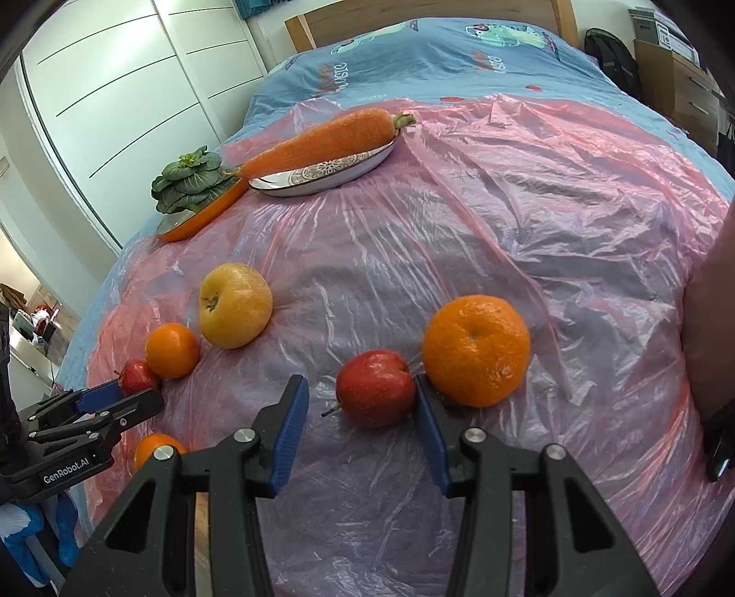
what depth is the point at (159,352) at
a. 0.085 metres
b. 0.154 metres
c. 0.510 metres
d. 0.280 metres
b
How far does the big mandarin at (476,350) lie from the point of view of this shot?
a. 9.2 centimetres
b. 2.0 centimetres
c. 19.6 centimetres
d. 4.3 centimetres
a
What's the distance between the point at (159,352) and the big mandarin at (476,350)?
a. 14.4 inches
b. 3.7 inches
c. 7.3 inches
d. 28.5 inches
c
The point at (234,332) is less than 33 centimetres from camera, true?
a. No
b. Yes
b
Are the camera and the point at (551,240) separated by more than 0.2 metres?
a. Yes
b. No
b
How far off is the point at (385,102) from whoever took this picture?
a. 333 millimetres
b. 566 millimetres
a
